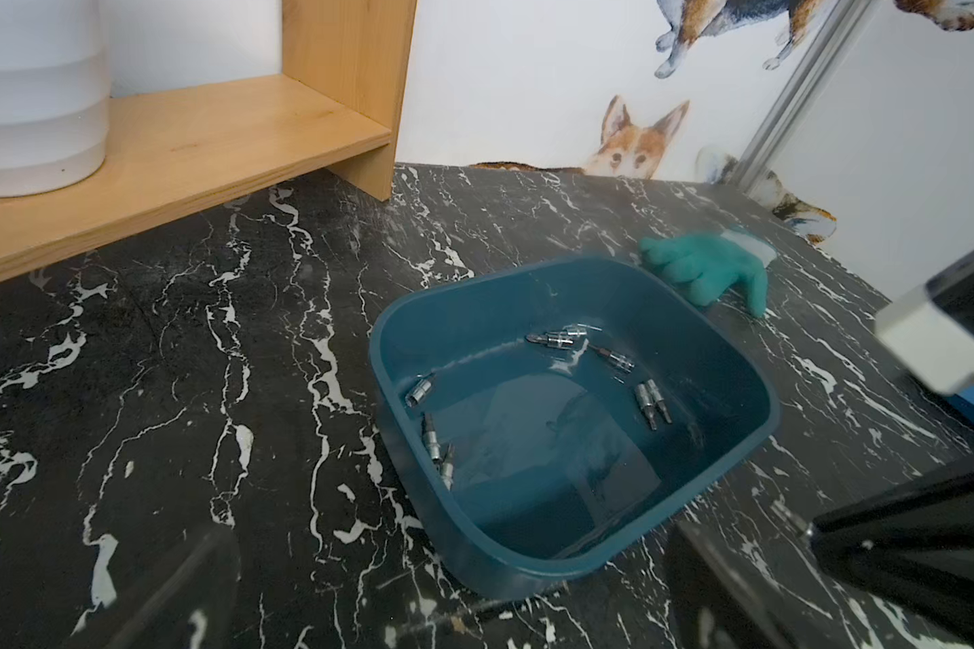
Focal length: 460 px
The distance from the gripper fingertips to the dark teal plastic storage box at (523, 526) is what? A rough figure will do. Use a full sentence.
The gap between the jaw tips and the dark teal plastic storage box at (523, 526) is about 18 centimetres.

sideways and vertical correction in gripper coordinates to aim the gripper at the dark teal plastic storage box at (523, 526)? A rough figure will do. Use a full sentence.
The in-plane displacement from the gripper axis to the dark teal plastic storage box at (523, 526) amounts to 4 centimetres to the right and 14 centimetres down.

